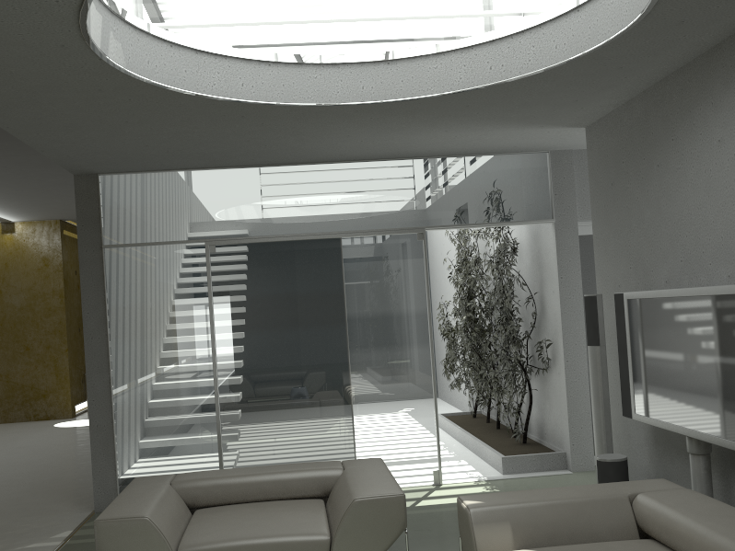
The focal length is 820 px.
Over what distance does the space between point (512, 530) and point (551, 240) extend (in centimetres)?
388

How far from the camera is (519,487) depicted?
6.37 meters

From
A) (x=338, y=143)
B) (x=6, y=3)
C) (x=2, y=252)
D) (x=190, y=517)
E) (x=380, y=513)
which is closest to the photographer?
(x=6, y=3)

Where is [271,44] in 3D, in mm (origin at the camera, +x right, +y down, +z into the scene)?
(-535, -1282, 4566)

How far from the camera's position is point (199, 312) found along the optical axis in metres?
6.56

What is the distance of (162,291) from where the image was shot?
21.5 ft

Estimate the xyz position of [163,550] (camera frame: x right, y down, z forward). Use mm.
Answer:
(-956, 1291, 3778)

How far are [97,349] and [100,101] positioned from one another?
262 centimetres

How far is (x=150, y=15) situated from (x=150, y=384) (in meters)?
3.35

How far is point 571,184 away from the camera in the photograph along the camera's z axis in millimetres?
6910

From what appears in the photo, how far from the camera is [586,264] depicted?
708 cm

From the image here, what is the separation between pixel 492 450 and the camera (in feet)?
23.7

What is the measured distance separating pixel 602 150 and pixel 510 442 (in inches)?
124

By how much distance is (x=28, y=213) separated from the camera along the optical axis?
41.3ft

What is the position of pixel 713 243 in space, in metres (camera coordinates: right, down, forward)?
(1.83, -0.17, 4.36)

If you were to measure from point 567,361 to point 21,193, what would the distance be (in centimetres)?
757

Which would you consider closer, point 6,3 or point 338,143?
point 6,3

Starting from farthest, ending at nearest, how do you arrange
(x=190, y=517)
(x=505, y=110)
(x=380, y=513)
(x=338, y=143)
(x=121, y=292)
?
(x=121, y=292)
(x=338, y=143)
(x=505, y=110)
(x=190, y=517)
(x=380, y=513)

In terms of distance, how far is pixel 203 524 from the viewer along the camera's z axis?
4.13 m

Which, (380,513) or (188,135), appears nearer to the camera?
(380,513)

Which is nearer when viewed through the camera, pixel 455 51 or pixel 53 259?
pixel 455 51

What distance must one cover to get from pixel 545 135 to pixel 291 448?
10.4ft

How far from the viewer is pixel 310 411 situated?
21.5 ft
